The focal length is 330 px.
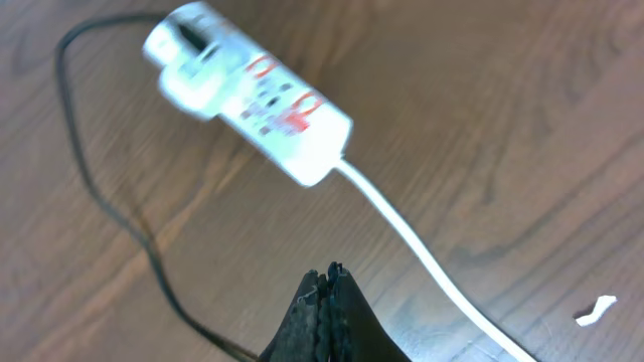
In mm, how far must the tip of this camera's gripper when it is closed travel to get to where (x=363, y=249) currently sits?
182

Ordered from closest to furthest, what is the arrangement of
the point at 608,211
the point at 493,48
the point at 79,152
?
the point at 608,211 < the point at 493,48 < the point at 79,152

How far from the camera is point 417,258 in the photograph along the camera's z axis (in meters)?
0.264

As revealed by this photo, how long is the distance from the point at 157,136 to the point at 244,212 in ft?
0.379

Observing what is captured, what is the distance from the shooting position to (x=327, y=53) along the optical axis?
0.992ft

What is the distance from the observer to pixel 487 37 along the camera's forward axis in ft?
0.932

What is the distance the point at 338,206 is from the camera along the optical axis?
0.279 metres

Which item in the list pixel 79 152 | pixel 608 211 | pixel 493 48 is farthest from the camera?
pixel 79 152

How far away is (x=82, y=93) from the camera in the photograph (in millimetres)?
330

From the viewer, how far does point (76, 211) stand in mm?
310

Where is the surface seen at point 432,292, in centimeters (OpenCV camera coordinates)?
(9.0, 9.0, 25.9)

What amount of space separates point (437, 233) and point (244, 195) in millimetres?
168

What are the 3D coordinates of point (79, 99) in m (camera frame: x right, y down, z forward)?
(-0.243, -0.082, 0.329)

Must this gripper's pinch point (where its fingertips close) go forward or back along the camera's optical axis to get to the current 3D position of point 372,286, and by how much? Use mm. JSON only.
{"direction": "forward", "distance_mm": 171}

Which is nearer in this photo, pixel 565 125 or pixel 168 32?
pixel 565 125

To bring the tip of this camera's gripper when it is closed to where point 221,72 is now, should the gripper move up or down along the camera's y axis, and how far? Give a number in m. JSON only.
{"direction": "up", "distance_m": 0.117}

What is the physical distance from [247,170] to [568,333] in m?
0.285

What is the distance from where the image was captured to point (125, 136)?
12.44 inches

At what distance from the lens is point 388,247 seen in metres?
0.269

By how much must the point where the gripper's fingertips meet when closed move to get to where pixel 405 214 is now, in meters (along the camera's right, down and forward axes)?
(0.072, -0.005, 0.176)

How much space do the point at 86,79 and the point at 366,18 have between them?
0.289m

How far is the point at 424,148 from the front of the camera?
277 mm

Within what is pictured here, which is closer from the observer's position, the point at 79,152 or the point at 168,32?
the point at 168,32

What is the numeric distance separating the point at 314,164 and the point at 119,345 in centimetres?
23.7

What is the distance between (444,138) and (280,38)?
0.178 metres

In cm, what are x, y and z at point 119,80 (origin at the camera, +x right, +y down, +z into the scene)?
(-20.1, -9.9, 32.6)
